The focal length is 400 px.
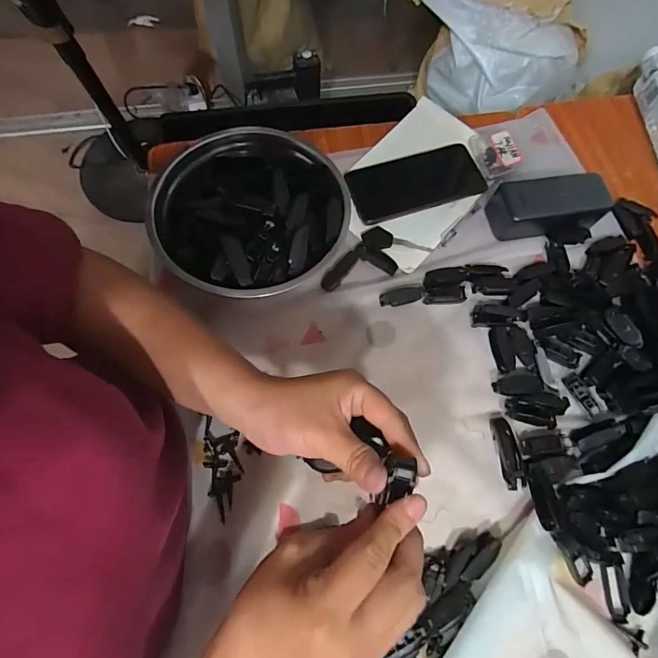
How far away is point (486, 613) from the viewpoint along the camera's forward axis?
341 mm

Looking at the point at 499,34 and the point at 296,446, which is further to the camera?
the point at 499,34

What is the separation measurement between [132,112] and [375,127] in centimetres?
102.2

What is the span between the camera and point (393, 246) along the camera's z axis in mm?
466

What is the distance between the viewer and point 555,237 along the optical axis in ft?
1.534

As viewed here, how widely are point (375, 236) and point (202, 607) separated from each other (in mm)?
387

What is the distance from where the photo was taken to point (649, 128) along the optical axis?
51.9cm

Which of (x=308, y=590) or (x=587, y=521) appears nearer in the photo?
(x=308, y=590)

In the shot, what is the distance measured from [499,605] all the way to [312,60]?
1137 millimetres

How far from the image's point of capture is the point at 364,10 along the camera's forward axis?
1.057 meters

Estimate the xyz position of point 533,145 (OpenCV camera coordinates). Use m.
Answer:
(0.276, -0.248, 0.516)

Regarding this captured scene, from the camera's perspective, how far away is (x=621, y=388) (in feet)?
1.343

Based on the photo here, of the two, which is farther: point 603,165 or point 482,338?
point 603,165

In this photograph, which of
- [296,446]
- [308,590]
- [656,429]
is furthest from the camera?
[656,429]

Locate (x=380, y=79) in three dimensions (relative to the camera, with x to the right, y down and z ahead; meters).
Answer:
(0.163, -0.786, 1.207)

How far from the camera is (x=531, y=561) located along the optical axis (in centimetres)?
35.5

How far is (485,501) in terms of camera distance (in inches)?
15.51

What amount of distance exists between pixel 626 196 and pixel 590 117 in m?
0.138

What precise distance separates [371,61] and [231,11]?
1.463 ft

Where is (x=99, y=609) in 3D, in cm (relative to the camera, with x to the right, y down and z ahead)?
(-11.0, 13.4, 21.1)

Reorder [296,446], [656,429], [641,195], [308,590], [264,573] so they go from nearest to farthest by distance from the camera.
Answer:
[308,590] < [264,573] < [296,446] < [656,429] < [641,195]

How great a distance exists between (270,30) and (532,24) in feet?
2.274

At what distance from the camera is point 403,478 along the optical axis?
23.5cm
